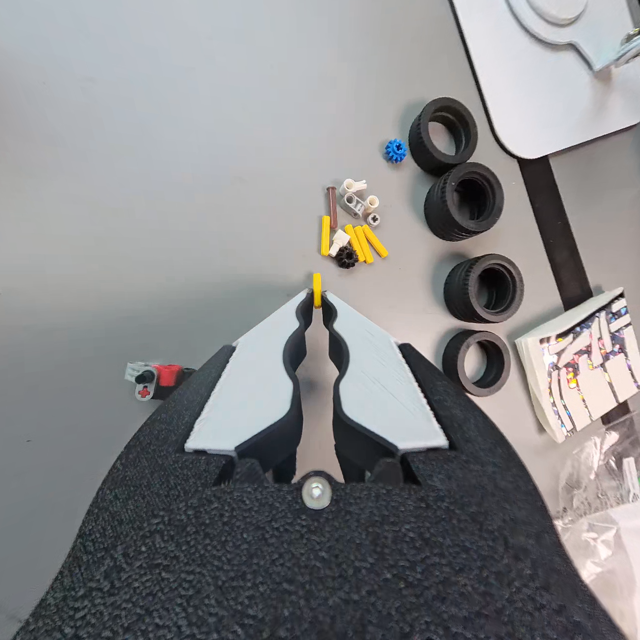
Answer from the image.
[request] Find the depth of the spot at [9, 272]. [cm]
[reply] Looks like 12.7 cm.
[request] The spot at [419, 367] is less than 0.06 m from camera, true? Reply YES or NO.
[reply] NO
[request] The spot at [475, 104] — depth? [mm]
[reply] It's 189 mm away.
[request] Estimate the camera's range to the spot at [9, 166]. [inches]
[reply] 5.0 in.
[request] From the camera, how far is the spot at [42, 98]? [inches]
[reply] The camera is 5.1 in from the spot at [42, 98].
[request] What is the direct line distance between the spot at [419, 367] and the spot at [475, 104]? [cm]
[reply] Best guess: 21.0 cm.
